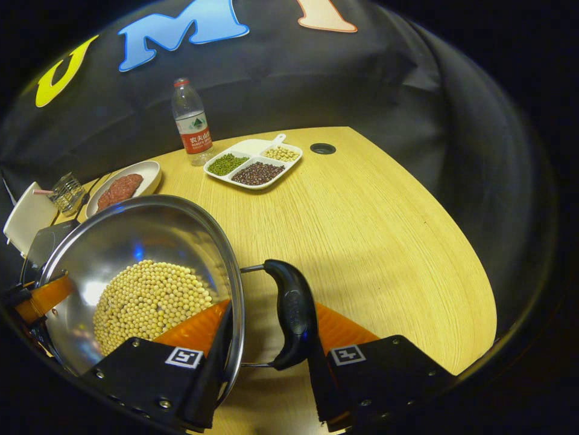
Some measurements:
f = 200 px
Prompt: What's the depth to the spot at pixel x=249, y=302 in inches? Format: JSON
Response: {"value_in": 7}

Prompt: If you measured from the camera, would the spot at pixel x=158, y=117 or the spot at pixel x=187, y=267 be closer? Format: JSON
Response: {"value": "spot at pixel x=187, y=267"}

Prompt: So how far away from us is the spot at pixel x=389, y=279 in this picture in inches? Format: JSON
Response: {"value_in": 7}

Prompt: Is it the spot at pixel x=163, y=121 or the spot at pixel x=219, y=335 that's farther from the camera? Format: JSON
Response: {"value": "spot at pixel x=163, y=121"}

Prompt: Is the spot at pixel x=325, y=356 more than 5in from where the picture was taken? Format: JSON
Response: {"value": false}

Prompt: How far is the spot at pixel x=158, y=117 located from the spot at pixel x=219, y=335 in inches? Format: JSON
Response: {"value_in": 21}

